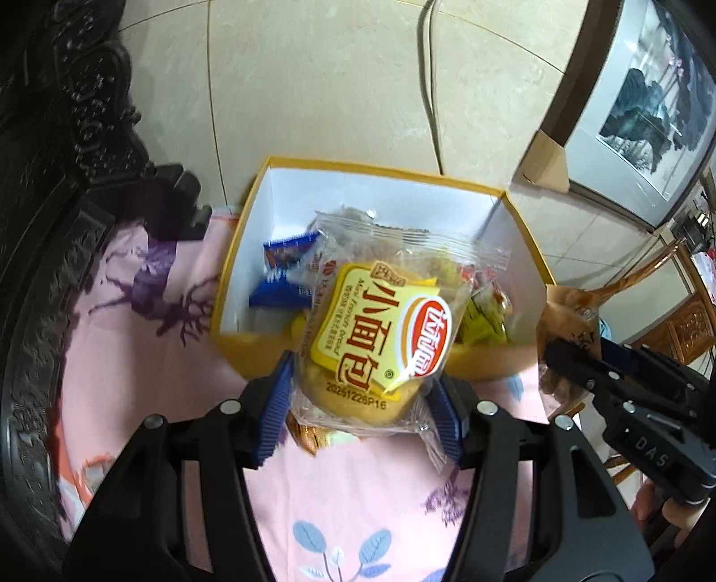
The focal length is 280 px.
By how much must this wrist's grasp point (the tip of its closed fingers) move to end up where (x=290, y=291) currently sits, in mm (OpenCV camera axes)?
(-66, -29, 138)

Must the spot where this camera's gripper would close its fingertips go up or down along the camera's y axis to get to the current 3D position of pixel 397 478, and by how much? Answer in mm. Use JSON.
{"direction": "down", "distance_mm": 160}

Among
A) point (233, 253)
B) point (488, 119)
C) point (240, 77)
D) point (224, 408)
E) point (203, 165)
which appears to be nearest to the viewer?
point (224, 408)

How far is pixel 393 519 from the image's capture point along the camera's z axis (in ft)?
0.651

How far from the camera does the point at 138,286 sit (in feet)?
0.949

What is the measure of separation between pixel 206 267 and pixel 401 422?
335 mm

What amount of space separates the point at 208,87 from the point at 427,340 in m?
0.375

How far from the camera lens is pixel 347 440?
243 millimetres

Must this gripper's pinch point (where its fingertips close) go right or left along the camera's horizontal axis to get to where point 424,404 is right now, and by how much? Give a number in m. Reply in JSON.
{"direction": "right", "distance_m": 0.025}

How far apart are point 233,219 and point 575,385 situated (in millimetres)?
446

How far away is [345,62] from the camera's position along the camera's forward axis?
246mm

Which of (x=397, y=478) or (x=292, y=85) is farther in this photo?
(x=292, y=85)

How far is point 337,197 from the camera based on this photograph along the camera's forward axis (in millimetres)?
346

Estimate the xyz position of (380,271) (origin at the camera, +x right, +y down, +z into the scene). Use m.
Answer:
(0.008, -0.005, 0.096)

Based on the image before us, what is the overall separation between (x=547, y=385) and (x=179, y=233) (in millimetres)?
449

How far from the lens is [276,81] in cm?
25.6

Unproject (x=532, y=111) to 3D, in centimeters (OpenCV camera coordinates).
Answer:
(26.2, -26.0, 28.7)

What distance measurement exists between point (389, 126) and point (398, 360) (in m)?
0.340

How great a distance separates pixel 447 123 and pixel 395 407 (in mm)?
371

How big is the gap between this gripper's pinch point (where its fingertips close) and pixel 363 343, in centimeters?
4.6

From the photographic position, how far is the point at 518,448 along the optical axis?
0.180 feet

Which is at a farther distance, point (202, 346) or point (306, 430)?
point (202, 346)

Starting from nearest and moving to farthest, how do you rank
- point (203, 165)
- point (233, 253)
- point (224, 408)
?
point (224, 408), point (233, 253), point (203, 165)

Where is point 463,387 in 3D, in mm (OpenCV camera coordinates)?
(38, 36, 88)

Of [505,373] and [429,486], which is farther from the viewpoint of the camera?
[505,373]

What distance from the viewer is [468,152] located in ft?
1.184

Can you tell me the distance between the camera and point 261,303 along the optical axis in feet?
0.890
